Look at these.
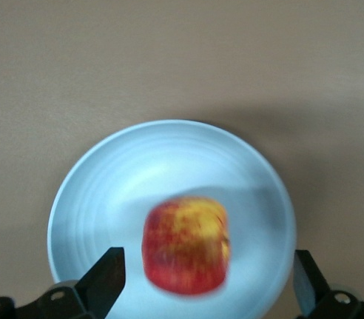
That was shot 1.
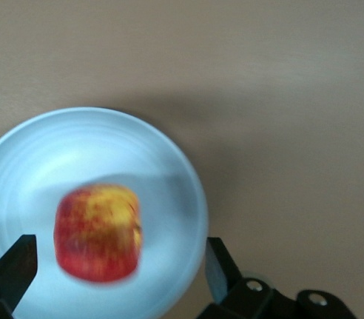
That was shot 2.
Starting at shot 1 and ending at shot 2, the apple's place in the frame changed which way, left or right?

left

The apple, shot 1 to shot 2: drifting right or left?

left

